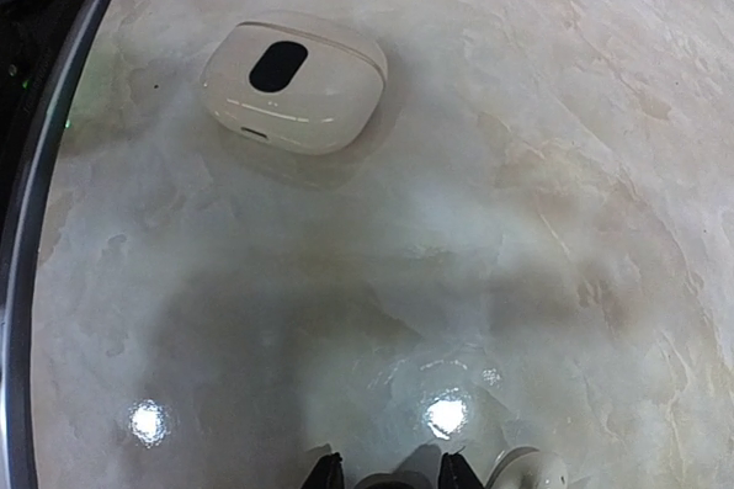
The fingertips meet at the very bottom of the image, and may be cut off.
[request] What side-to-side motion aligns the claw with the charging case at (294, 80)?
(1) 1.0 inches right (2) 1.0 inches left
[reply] (2) 1.0 inches left
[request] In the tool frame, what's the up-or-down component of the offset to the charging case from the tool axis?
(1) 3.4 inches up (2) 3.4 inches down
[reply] (1) 3.4 inches up
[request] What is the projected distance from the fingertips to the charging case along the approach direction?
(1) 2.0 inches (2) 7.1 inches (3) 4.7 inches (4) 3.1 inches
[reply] (1) 2.0 inches
